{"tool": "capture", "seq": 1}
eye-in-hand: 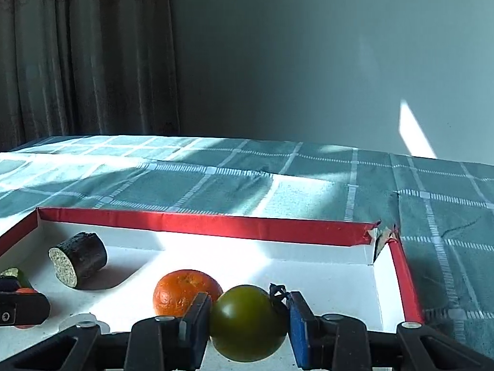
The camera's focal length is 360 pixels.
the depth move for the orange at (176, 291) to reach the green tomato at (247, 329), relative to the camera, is closer
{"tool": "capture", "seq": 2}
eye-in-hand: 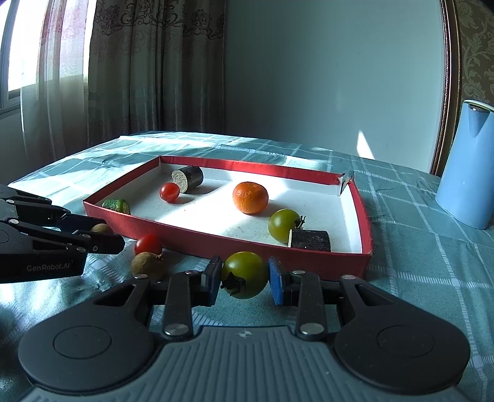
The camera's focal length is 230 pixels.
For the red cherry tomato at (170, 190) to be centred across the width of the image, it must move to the right.
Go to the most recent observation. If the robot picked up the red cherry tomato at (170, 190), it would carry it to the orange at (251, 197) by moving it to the right in the frame.
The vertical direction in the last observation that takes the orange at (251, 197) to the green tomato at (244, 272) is down.
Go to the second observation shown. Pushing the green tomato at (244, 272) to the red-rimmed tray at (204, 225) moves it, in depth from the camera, farther
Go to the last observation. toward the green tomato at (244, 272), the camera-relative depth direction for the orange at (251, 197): closer
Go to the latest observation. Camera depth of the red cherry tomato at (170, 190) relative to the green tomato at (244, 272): farther.
